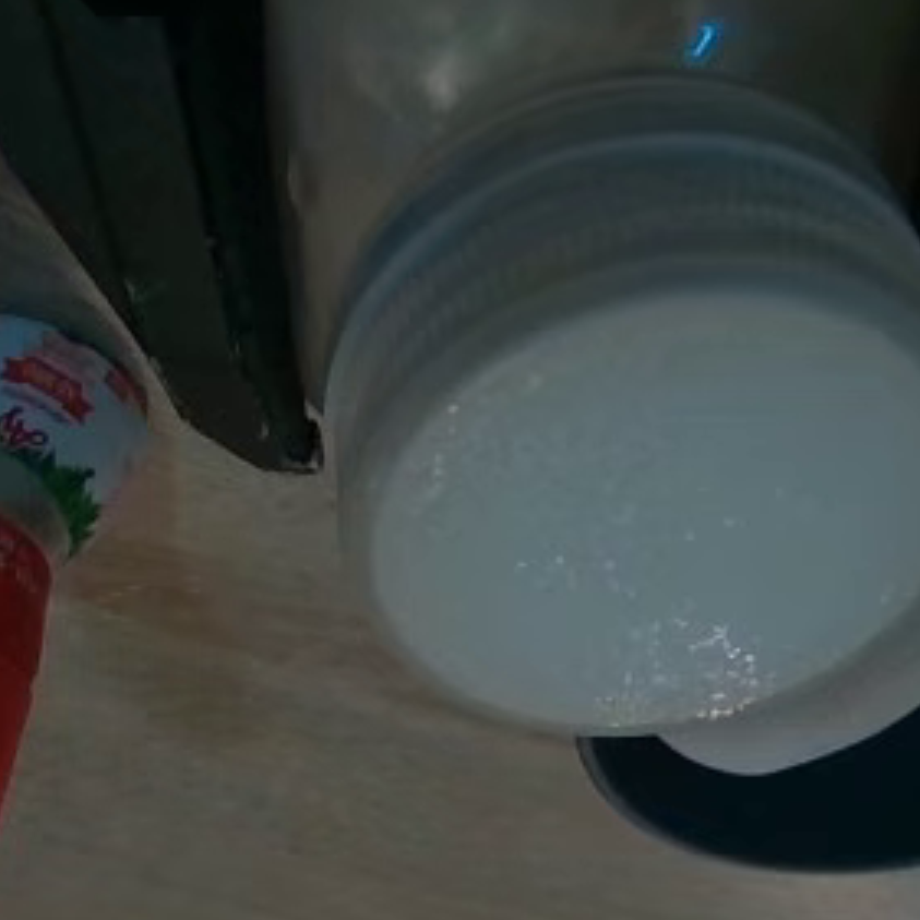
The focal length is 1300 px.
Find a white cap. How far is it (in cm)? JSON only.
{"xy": [653, 394], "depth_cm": 6.5}
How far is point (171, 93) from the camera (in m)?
0.065
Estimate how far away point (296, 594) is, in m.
0.267
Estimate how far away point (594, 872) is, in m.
0.357
